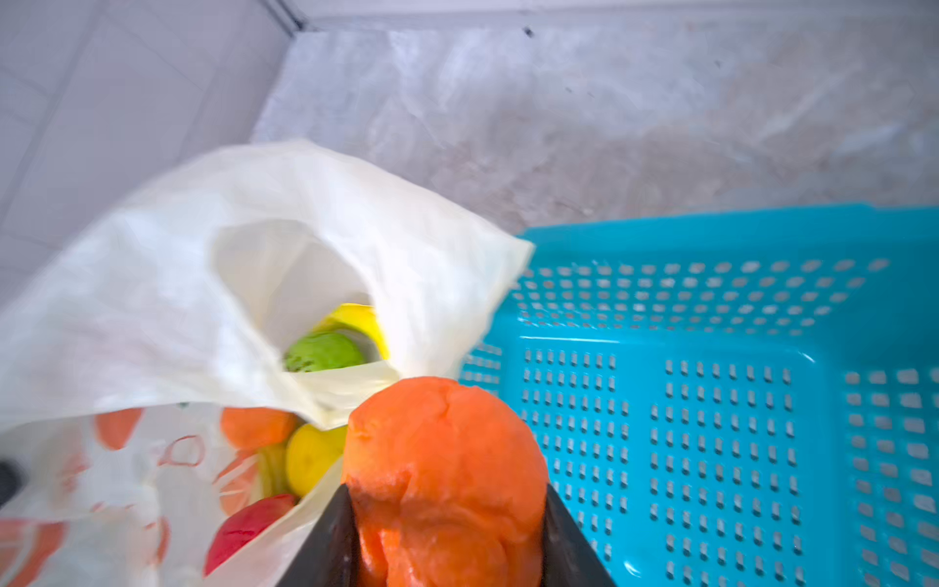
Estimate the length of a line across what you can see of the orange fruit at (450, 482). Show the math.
Physical size ≈ 5.2 cm
Opposite edges: (342, 482), (547, 482)
Apparent size = 547 − 342 = 205 px
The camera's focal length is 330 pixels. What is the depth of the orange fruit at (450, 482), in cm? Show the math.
Distance from the camera = focal length × physical size / apparent size = 330 × 5.2 / 205 = 8.4 cm
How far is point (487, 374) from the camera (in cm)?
26.9
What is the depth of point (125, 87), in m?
0.443
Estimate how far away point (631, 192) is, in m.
0.273
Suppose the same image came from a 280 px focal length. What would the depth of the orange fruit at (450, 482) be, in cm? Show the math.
Distance from the camera = focal length × physical size / apparent size = 280 × 5.2 / 205 = 7.1 cm
